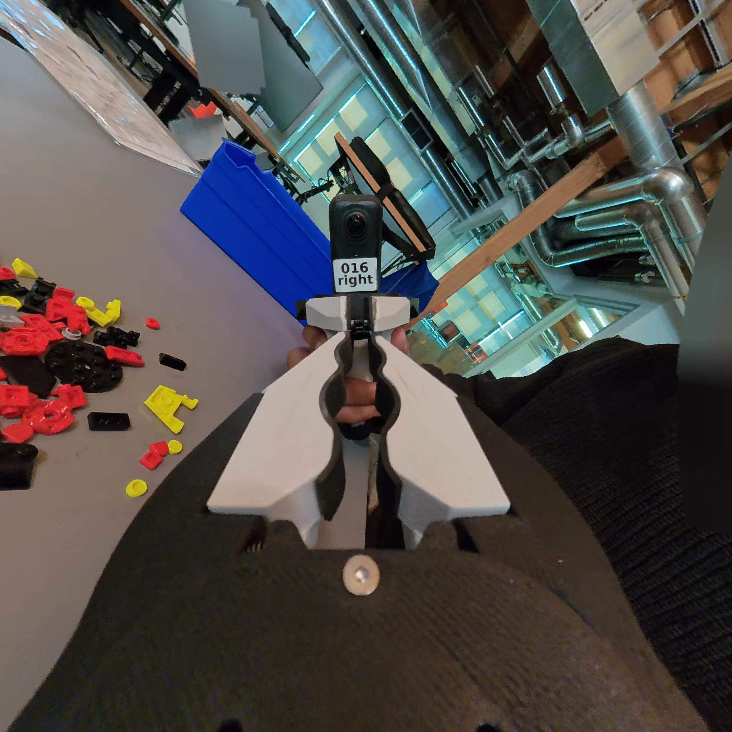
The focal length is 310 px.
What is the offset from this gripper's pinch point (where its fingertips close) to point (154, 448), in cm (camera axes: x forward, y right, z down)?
(1.0, -11.2, 5.8)

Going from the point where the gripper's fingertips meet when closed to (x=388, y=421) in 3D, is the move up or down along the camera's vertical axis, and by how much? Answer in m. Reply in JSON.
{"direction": "down", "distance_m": 0.032}

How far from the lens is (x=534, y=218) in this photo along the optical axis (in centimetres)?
260.7

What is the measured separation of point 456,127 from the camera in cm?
449.1

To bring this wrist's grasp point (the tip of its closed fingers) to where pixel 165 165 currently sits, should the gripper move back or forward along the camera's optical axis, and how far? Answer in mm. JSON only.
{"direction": "forward", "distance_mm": 299}

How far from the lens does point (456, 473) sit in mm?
71

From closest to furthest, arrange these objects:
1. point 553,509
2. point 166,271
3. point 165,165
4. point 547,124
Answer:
point 553,509
point 166,271
point 165,165
point 547,124

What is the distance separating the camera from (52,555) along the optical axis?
111 mm

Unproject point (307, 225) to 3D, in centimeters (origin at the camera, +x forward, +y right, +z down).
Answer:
(59.3, -11.3, -27.0)

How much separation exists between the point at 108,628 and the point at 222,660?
0.021 metres

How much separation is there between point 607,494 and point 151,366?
0.333m

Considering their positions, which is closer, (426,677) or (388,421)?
(426,677)

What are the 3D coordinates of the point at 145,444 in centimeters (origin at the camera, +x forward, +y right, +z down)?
(16.4, -11.8, 4.2)

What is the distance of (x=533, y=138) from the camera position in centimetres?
327.9

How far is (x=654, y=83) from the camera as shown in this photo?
7.271 feet

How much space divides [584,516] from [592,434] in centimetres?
7.6

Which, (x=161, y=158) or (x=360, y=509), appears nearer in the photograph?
(x=360, y=509)

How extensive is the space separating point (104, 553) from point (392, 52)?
6.050 meters

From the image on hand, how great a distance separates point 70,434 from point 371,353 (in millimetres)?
142

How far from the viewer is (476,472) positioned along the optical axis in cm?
7.2

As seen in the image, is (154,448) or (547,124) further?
(547,124)

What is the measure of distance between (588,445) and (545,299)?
5334mm

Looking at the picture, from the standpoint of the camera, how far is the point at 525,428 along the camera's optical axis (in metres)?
0.321

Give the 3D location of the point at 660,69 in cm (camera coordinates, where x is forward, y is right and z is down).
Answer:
(219.8, 211.0, -212.1)

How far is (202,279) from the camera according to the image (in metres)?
0.325

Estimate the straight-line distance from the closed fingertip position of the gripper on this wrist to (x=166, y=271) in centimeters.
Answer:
23.6

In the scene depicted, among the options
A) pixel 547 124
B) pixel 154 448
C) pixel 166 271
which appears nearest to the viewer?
pixel 154 448
